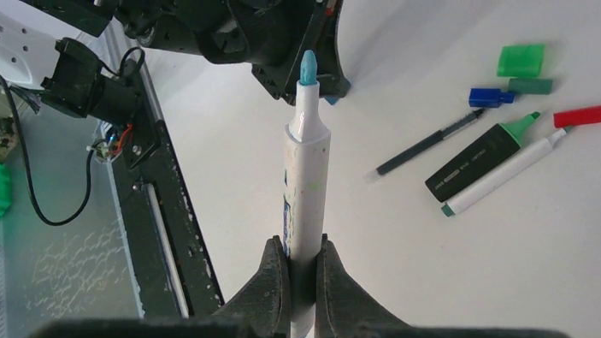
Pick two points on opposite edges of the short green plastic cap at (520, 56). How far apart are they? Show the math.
Actual size ≈ 2.6 cm
Opposite edges: (520, 45), (520, 77)
Size in pixels = 77 - 45 = 32 px
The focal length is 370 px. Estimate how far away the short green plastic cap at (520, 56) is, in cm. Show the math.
Depth = focal length × actual size / size in pixels = 370 × 2.6 / 32 = 30.1 cm
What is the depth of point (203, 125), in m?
0.492
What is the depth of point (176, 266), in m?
0.460
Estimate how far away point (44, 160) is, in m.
0.705
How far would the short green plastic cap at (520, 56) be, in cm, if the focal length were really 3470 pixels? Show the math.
Depth = focal length × actual size / size in pixels = 3470 × 2.6 / 32 = 281.9 cm
